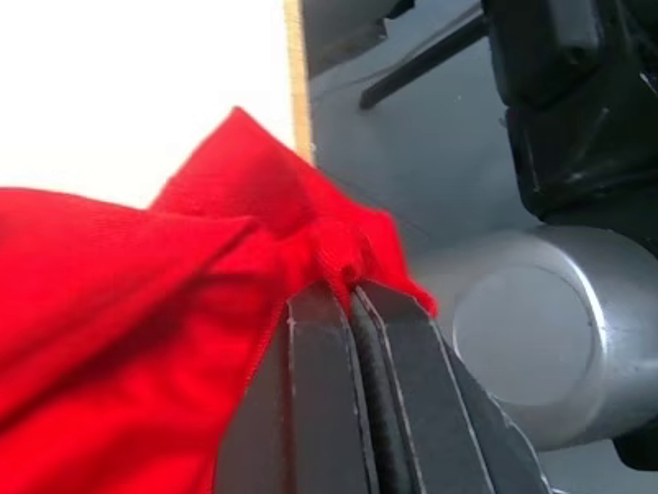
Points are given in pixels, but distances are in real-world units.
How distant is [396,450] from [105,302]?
2.13 inches

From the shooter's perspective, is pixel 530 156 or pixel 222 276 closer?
pixel 222 276

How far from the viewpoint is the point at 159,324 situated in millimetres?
105

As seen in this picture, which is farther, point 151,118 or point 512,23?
point 512,23

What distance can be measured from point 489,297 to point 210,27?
178 mm

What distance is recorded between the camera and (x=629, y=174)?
284mm

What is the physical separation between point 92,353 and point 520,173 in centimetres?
26.7

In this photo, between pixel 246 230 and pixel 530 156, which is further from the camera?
pixel 530 156

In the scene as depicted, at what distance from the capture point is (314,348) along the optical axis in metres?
0.074

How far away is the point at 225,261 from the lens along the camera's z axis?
4.07 inches

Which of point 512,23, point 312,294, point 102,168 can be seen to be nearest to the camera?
point 312,294

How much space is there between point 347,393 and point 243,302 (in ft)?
0.133

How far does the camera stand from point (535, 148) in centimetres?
31.5

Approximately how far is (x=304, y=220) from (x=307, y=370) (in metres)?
0.040

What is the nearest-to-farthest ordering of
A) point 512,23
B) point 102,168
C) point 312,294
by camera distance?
point 312,294 → point 102,168 → point 512,23

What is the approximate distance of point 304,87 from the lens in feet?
0.488

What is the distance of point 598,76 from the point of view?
27.8 cm

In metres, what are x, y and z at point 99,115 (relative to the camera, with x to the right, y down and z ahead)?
(-0.046, -0.027, 0.127)

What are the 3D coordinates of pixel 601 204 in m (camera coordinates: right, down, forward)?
(0.121, -0.019, 0.299)

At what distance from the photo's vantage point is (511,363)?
269 mm

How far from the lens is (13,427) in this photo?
3.81 inches

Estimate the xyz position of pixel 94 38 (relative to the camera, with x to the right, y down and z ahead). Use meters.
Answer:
(-0.049, -0.044, 0.131)

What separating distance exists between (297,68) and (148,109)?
37 millimetres
